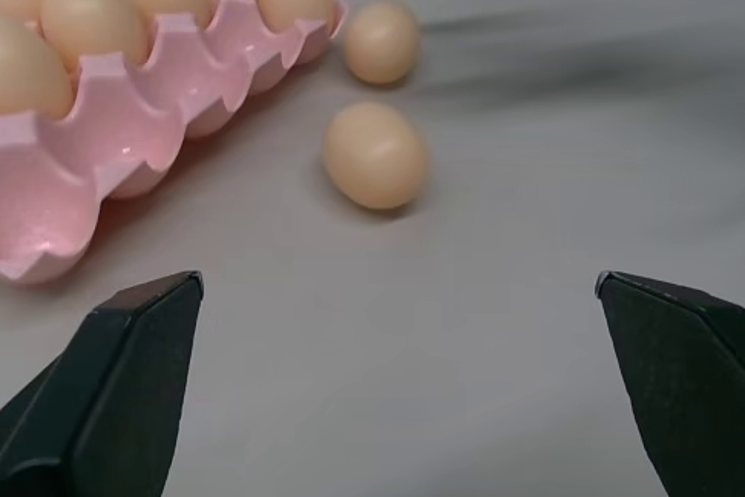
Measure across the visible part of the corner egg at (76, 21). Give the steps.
True size ≈ 3.8 cm
Endpoints: (42, 25), (141, 16)
Size in the image = √((141 − 42)² + (25 − 16)²) = 99 px
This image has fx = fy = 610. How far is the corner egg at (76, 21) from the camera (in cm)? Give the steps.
Distance from the camera = focal length × true size / size in the image = 610 × 3.8 / 99 = 23.4 cm
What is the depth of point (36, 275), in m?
0.179
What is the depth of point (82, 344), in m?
0.071
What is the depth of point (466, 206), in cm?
24.6
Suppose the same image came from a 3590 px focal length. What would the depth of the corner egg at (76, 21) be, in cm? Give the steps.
Distance from the camera = focal length × true size / size in the image = 3590 × 3.8 / 99 = 137.8 cm
